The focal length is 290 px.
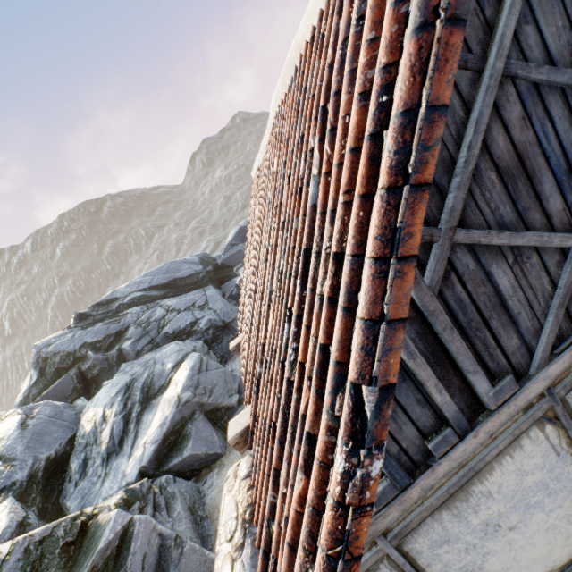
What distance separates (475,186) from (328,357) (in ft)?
4.24

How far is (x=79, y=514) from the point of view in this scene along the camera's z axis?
5.50 meters

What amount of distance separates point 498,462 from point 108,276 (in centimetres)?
8885

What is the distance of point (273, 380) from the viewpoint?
2.32 metres

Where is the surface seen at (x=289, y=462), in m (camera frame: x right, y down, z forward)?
(0.02, 1.11, 1.80)

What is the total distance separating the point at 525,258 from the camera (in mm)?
1766

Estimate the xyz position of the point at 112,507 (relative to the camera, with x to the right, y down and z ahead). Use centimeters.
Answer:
(-375, 477, 617)

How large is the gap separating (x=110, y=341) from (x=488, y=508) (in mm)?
18633

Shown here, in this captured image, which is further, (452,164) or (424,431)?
(424,431)

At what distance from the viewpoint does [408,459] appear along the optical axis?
6.06 feet

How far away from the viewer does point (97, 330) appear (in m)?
17.2

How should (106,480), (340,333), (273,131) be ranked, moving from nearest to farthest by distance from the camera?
(340,333), (273,131), (106,480)

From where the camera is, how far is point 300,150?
2230 mm

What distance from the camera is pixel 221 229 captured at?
2499 inches

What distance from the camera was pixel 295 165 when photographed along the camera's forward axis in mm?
2406

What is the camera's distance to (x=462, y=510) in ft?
7.76

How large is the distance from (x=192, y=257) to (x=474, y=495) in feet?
75.4

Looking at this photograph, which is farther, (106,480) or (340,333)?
(106,480)

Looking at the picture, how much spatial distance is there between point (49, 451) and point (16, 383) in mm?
76966

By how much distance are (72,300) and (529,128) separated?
91024 mm

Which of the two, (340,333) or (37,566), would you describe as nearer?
(340,333)

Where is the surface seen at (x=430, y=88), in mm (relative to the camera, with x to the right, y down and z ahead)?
(414, -567, 819)

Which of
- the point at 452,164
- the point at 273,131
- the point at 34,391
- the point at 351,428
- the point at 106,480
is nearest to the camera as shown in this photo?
the point at 351,428
